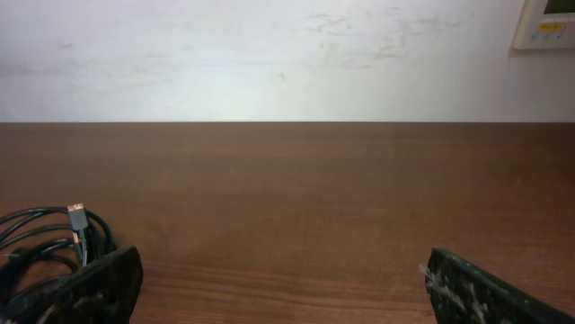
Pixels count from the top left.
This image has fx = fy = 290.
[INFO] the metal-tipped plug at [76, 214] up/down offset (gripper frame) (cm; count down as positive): 10
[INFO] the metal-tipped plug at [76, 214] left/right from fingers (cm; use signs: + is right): -21
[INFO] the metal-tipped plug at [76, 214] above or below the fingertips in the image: above
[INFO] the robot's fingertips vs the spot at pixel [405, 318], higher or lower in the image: higher
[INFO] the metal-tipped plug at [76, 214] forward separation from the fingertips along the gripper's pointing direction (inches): 6
